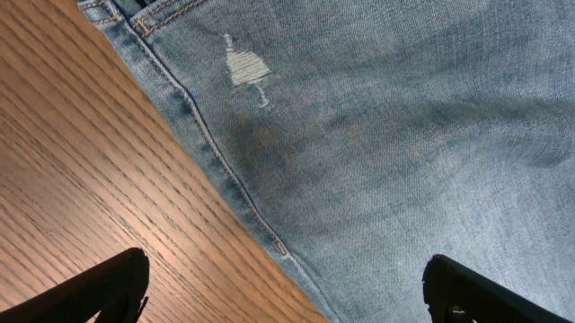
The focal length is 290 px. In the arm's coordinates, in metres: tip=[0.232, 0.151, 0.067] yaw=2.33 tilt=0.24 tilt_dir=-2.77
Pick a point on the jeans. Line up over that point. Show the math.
Jeans: pixel (370, 115)
Where the gripper would land: (274, 190)
Gap right in the image ≈ 0.054 m
Gap up in the image ≈ 0.044 m
Image right, in the arm's axes = (cos(yaw), sin(yaw)) = (cos(2.33), sin(2.33)) = (-0.688, 0.725)
Image up, in the arm's axes = (-sin(yaw), cos(yaw)) = (-0.725, -0.688)
Move = gap right · image right + gap up · image up = 0.054 · (-0.688, 0.725) + 0.044 · (-0.725, -0.688) = (-0.069, 0.009) m
Target = tip + move = (0.232, 0.151) + (-0.069, 0.009) = (0.163, 0.160) m
Distance to move = √((-0.069)² + 0.009²) = 0.070 m
Lined up to begin with (within 0.02 m)? 0.070 ≥ 0.02, so no
